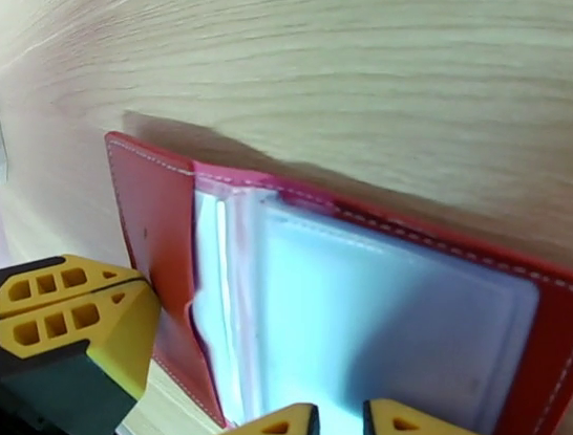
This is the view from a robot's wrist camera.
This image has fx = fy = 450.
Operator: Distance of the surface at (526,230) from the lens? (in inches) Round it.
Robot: 3in.
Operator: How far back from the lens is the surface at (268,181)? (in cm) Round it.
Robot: 10cm.
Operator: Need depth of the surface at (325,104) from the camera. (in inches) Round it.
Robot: 4in.
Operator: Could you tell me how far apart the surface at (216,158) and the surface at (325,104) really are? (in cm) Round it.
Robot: 4cm.
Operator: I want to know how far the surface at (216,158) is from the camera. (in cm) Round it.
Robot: 12cm.
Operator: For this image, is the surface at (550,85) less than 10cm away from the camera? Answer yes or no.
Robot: Yes.
